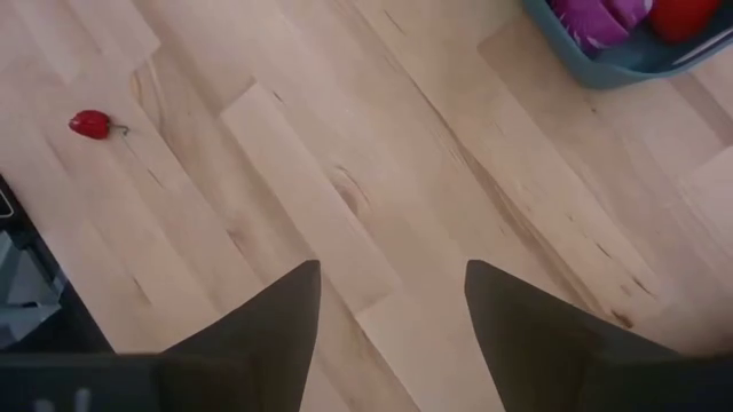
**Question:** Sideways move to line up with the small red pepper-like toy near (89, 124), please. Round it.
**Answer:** left: 0.23 m

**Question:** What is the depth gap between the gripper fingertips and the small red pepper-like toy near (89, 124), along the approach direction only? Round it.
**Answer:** 0.20 m

